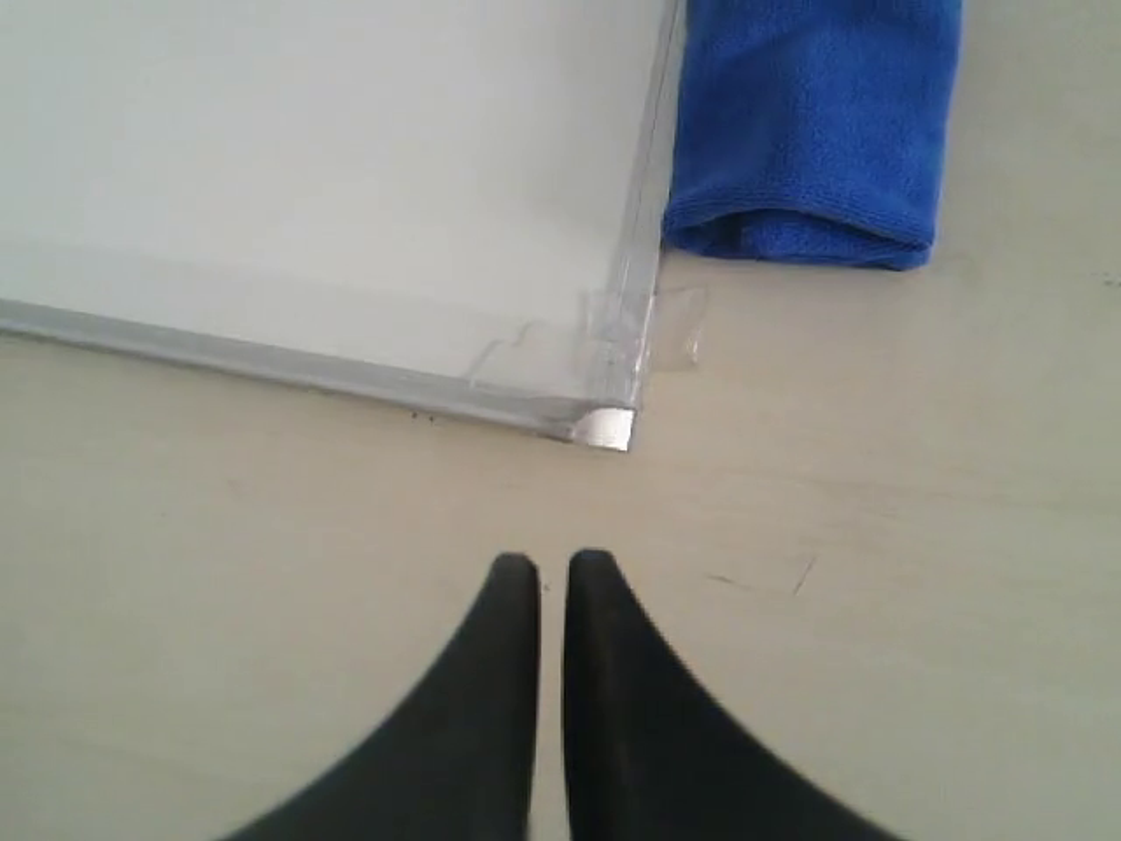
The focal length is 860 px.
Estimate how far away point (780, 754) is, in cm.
27.3
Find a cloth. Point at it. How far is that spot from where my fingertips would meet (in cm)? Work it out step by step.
Where the fingertips would meet: at (554, 613), depth ≈ 12.0 cm
Cloth: at (815, 121), depth ≈ 25.3 cm
Ahead = object depth − fingertip depth = 25.3 − 12.0 = 13.3 cm
Right of the fingertips ≈ 7.6 cm
Down from the fingertips ≈ -10.9 cm
Distance = √(ahead² + right² + down²) = √(13.3² + 7.6² + (-10.9)²) = 18.8 cm
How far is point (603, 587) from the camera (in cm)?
11.4
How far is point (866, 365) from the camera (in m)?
0.280
